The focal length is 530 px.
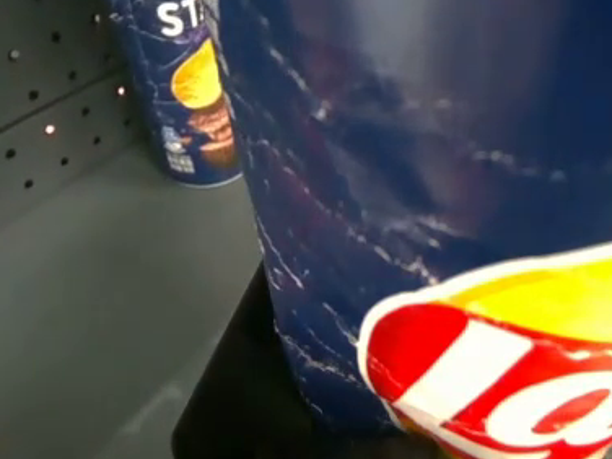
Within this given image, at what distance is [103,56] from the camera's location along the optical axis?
336mm

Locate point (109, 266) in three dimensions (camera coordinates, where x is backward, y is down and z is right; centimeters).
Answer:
(-31.7, 2.1, -10.9)

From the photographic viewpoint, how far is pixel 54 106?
0.33 m

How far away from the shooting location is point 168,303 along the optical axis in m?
0.30

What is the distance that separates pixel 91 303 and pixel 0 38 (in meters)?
0.14

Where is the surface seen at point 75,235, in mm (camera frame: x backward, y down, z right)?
(-332, 3, -134)

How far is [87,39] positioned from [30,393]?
195 mm

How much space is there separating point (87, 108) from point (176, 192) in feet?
0.24

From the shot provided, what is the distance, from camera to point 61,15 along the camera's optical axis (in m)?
0.30

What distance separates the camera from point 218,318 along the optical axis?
295mm

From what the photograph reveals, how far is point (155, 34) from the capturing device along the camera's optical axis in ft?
0.89

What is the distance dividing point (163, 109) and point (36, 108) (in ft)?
0.24

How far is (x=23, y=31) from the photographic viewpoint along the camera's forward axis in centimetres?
29.4

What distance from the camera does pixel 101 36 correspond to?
0.33 metres

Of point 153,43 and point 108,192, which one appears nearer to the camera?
point 153,43

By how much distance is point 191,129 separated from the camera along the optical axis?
12.62 inches

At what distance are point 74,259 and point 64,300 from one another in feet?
0.09

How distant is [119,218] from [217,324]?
99mm

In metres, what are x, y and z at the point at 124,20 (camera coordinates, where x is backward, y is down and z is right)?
(-0.270, -0.103, -0.088)
